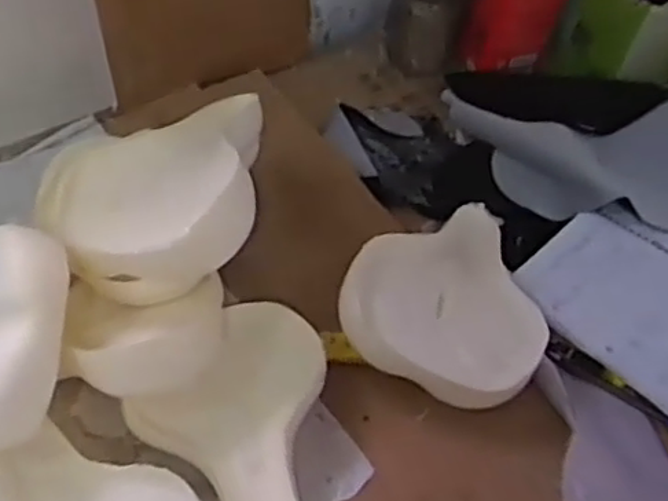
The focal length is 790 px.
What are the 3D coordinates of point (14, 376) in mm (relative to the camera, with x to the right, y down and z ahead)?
(-262, 103, 624)

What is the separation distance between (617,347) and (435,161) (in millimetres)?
347

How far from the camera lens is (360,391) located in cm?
76.7

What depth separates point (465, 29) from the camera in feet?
3.708

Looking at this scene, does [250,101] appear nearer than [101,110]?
Yes

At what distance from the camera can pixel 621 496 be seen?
2.383 ft

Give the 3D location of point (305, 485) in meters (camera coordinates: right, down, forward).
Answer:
(-0.027, 0.213, 0.720)

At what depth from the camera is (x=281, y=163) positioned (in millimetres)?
949

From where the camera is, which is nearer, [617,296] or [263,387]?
[263,387]

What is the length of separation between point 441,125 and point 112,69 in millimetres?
444

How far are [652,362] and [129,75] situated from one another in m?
0.683

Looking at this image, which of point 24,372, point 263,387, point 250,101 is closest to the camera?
point 24,372

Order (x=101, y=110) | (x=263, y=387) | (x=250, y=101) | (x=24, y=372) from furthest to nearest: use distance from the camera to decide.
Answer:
(x=101, y=110) → (x=250, y=101) → (x=263, y=387) → (x=24, y=372)

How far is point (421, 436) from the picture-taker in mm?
744

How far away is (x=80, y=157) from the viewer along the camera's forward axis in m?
0.776

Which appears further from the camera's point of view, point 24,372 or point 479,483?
point 479,483

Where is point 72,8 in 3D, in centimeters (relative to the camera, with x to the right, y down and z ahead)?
(-29.5, -27.1, 86.7)

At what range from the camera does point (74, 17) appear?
87.4 centimetres

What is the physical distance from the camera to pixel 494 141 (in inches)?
40.81

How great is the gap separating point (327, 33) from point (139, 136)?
1.720ft

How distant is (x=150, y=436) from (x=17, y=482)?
11.8cm

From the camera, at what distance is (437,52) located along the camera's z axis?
1105 mm

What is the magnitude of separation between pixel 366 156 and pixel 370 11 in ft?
1.054
